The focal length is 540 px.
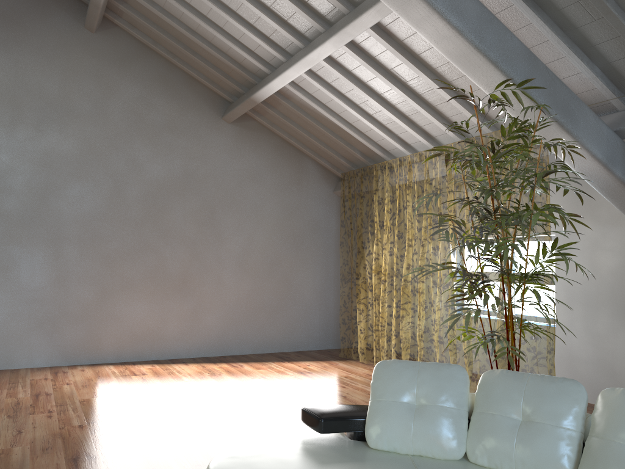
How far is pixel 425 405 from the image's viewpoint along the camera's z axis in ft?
8.41

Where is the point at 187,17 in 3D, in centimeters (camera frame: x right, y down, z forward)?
(-138, -239, 597)

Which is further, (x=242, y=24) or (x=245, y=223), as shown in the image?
(x=245, y=223)

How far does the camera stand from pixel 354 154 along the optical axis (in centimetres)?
716

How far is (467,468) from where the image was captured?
2377 millimetres

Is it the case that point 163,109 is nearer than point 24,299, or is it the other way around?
point 24,299

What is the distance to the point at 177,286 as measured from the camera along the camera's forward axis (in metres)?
7.10

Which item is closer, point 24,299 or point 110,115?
point 24,299

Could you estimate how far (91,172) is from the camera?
6669 millimetres

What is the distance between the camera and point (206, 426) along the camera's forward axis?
13.7 ft

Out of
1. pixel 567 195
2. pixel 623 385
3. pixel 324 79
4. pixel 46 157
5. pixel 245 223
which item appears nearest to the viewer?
pixel 623 385

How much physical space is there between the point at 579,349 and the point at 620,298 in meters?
0.66

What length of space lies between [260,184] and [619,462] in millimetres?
6213

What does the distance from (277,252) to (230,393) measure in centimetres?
286

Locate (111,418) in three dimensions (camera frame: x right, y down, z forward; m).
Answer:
(-1.60, 1.47, 4.33)

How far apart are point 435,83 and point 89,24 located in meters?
4.29

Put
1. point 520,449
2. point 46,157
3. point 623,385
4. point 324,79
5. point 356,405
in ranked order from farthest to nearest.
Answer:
point 46,157 → point 324,79 → point 623,385 → point 356,405 → point 520,449

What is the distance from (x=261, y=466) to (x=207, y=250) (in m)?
5.15

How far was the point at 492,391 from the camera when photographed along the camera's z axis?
8.16ft

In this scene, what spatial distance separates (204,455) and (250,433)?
0.54 meters

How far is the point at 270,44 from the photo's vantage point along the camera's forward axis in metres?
5.67

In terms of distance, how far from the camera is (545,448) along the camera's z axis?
7.31 ft

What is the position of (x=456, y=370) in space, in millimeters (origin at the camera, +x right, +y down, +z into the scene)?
(702, 660, 2632)
